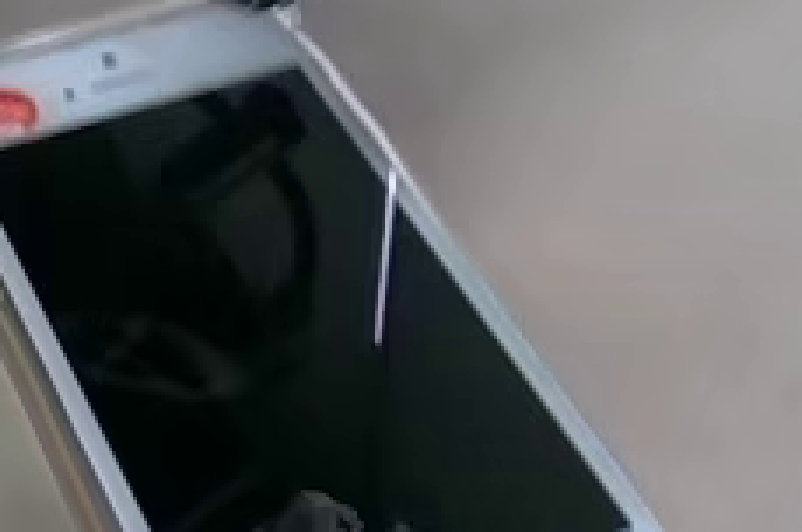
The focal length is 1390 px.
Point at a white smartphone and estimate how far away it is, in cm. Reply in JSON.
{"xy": [236, 243], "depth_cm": 18.3}
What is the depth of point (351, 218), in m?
0.185
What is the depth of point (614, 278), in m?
0.180
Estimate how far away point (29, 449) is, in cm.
17.1
